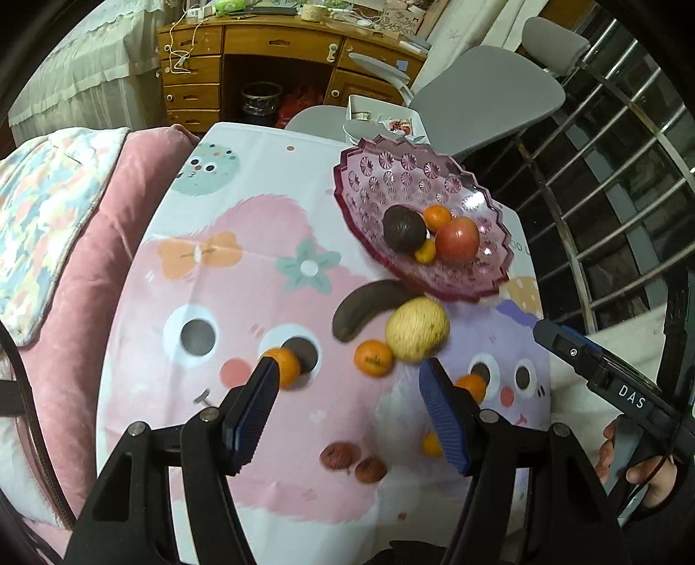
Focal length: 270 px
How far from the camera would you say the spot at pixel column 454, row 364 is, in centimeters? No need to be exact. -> Maybe 32 centimeters.
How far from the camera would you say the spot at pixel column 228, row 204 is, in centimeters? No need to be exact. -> Maybe 32 centimeters.
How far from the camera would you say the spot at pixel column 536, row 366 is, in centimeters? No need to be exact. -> Maybe 36 centimeters.
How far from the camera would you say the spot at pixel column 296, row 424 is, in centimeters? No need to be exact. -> Maybe 25 centimeters.
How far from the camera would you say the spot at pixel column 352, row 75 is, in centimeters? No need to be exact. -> Maybe 83 centimeters.
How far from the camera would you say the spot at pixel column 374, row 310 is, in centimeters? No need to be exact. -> Maybe 32 centimeters.
